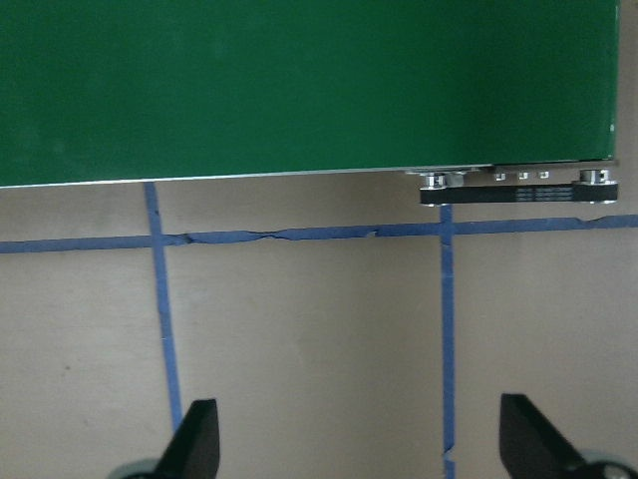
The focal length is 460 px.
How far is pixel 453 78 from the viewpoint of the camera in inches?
11.62

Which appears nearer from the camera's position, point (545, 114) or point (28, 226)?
point (545, 114)

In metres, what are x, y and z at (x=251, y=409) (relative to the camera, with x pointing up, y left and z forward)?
(-0.152, 0.064, 0.411)

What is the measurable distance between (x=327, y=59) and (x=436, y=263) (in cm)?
18.6

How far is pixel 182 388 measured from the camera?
411mm

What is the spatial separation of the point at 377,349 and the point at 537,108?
0.226 metres

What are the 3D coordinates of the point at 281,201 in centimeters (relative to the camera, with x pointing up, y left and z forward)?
(3.1, 3.4, 38.1)

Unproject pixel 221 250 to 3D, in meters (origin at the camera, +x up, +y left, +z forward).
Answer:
(-0.010, 0.086, 0.390)

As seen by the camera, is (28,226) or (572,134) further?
(28,226)

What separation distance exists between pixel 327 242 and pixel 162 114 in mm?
161

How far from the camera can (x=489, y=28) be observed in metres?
0.290

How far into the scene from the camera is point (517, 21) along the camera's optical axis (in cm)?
28.9

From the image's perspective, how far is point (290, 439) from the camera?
41.4 centimetres

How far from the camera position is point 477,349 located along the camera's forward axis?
393 mm

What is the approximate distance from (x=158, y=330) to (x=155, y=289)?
3.7cm

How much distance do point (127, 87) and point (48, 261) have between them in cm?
18.8

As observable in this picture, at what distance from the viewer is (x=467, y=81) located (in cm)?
29.5

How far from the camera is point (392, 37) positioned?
0.293 m

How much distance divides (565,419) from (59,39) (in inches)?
19.29

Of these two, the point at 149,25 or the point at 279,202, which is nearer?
the point at 149,25

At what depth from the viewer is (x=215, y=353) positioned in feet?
1.328
